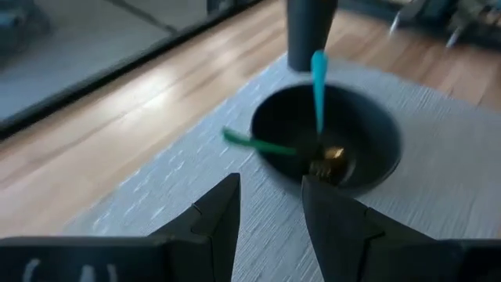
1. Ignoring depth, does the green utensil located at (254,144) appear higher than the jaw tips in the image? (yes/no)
Yes.
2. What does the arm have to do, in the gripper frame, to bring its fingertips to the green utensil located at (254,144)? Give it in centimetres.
Move the gripper 0.8 centimetres left, 2.9 centimetres down and 13.2 centimetres forward.
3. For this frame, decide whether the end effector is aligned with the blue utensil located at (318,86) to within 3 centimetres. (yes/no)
no
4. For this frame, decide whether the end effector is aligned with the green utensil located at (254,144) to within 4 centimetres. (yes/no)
yes
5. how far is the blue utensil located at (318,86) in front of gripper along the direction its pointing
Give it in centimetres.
About 20.7 centimetres.
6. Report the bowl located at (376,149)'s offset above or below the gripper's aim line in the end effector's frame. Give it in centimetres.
The gripper's vertical error to the bowl located at (376,149), expressed in its own frame, is 4.6 centimetres down.
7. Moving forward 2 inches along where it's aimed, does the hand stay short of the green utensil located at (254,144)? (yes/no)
yes
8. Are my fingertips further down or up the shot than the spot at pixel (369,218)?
The fingertips are further up in the shot.
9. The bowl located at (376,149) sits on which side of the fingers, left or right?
Hmm, right.
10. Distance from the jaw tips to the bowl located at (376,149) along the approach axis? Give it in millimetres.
Around 164 millimetres forward.
